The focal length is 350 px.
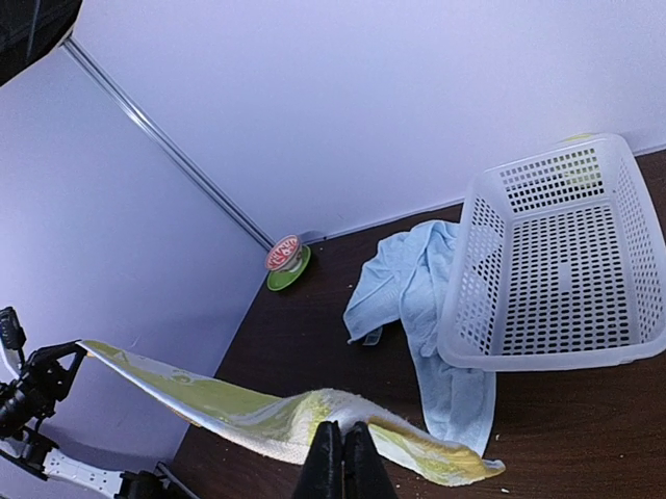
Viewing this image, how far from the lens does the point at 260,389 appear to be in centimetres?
68.6

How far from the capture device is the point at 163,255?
854mm

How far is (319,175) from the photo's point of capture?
81.9 centimetres

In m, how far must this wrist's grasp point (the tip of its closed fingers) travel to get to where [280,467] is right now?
0.531

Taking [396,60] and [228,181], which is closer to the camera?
[396,60]

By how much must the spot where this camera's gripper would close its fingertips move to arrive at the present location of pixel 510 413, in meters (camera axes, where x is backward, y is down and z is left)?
(-0.267, 0.146, -0.206)

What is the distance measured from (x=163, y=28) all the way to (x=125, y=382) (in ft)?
2.722

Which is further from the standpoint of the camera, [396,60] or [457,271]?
[396,60]

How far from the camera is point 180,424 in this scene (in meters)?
0.770

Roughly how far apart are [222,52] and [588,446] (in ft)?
2.908

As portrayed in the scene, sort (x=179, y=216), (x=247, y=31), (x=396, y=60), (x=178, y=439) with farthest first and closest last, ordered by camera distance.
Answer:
1. (x=179, y=216)
2. (x=178, y=439)
3. (x=247, y=31)
4. (x=396, y=60)

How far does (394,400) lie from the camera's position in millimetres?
482

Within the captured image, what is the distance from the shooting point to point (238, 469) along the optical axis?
1.826ft

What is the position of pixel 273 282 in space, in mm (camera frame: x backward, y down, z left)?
(-934, 93, 174)

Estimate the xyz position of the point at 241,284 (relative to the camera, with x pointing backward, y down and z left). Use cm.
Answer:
(-102.1, 11.0, 28.6)

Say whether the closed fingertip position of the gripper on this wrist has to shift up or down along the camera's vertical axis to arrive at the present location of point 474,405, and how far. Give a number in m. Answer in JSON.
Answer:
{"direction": "down", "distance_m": 0.142}

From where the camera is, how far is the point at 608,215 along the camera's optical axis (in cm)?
42.5

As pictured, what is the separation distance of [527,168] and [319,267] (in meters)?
0.536

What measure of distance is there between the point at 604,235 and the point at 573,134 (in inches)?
8.22

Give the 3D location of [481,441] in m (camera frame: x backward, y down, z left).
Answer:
(-0.352, 0.230, -0.170)

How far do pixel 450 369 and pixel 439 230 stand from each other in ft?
0.916

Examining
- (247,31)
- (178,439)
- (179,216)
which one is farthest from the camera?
(179,216)

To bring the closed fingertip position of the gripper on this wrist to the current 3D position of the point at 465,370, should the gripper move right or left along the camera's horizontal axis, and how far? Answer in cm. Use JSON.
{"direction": "right", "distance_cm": 15.8}

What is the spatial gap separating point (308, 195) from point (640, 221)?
0.726m

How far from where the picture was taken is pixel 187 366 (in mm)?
833

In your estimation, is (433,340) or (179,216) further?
(179,216)

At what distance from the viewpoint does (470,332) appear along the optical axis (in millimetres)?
411
